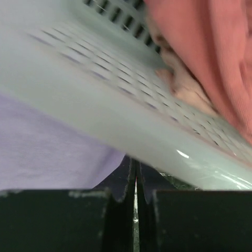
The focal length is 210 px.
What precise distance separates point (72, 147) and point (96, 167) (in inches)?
1.07

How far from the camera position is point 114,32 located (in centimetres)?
14.3

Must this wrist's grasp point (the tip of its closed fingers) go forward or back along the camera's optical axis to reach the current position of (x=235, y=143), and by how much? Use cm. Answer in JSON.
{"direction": "back", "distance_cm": 5.3}

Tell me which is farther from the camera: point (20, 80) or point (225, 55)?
point (225, 55)

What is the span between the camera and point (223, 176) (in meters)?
0.071

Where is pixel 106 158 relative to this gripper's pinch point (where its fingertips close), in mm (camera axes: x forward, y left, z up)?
(29, 24, -7)

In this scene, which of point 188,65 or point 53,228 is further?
point 188,65

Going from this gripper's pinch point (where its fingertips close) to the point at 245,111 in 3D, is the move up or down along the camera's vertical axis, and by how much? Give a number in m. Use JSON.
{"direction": "up", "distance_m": 0.028}

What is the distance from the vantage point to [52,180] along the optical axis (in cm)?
17.7

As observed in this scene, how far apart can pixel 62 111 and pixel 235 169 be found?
0.062 meters

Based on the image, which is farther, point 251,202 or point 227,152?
point 227,152

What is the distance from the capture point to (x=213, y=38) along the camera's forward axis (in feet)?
0.294

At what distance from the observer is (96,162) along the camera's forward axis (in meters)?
0.177

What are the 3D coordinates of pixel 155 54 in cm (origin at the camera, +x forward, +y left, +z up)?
(15.1, -2.2, 5.3)

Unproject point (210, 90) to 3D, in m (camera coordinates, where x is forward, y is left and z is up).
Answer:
(0.102, -0.043, 0.018)

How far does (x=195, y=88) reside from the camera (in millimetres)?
104

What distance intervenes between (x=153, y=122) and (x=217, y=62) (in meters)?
0.055

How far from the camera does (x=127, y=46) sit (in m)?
0.143

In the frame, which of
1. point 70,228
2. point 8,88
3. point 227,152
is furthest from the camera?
point 227,152

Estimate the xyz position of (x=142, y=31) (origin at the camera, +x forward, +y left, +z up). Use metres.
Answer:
(0.145, -0.012, 0.067)

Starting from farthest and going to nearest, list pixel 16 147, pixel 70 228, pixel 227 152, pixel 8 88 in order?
pixel 16 147, pixel 227 152, pixel 8 88, pixel 70 228

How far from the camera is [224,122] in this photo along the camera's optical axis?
0.115 m

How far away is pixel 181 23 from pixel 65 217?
0.302ft

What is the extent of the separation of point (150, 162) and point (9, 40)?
1.99 inches

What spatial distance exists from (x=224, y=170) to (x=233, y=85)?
0.044 m

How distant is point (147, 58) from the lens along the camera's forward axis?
147 mm

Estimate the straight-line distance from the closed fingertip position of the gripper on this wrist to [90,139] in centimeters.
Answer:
4.4
